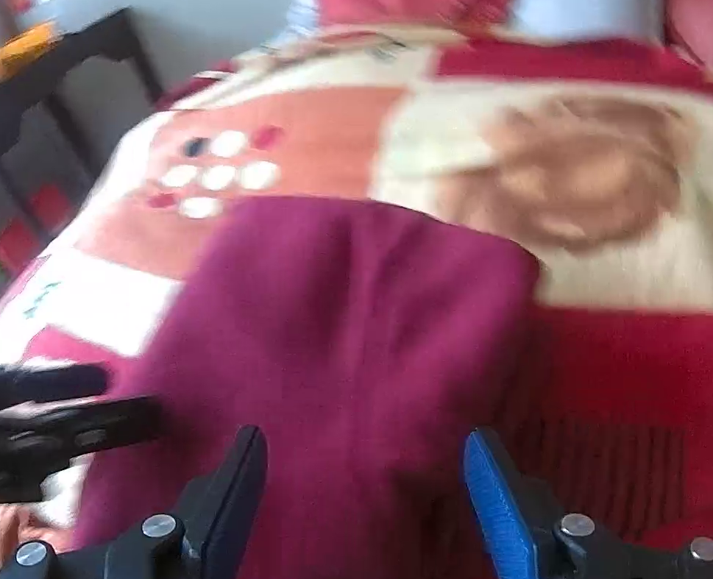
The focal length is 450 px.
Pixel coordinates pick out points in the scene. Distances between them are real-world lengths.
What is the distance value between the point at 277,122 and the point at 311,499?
14.65 inches

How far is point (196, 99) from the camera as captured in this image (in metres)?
0.553

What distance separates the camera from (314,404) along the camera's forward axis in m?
0.173

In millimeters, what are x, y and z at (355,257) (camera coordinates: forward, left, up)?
(217, 0, 15)

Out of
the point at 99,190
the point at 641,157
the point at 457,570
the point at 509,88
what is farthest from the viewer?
the point at 99,190

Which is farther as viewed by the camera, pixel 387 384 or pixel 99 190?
pixel 99 190

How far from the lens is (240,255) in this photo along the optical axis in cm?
23.3

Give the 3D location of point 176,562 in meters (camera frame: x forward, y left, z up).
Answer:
(0.065, 0.032, -0.048)

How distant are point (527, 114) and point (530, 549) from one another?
12.95 inches

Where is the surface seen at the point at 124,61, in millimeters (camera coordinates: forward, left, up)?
(1592, 986, 999)

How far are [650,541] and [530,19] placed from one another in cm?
76.5

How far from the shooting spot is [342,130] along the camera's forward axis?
1.253ft

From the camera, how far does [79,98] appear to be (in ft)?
6.037

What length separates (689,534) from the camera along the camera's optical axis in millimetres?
139

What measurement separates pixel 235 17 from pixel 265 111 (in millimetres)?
1260

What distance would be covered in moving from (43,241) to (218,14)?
102.1cm

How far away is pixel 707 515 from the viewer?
141mm

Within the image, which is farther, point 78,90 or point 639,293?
point 78,90

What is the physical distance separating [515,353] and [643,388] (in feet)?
0.297

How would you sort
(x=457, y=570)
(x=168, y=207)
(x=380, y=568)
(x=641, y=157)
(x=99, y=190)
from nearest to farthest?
1. (x=380, y=568)
2. (x=457, y=570)
3. (x=641, y=157)
4. (x=168, y=207)
5. (x=99, y=190)

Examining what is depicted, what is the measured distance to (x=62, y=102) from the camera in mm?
1882

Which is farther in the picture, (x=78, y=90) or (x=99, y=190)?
(x=78, y=90)

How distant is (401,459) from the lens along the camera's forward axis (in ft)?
0.494
